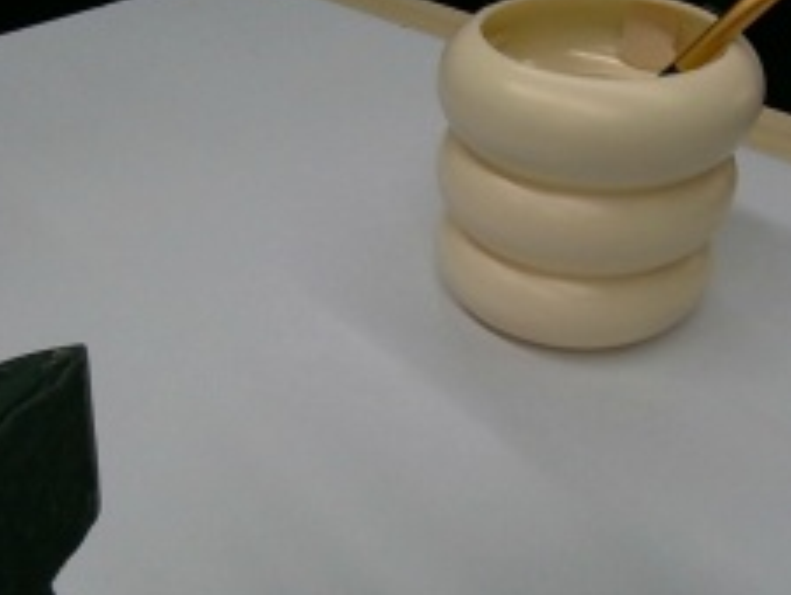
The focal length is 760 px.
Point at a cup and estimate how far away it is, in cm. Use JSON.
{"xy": [589, 145], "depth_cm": 21.4}
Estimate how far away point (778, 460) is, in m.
0.233
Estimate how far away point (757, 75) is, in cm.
22.5
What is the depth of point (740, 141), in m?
0.227
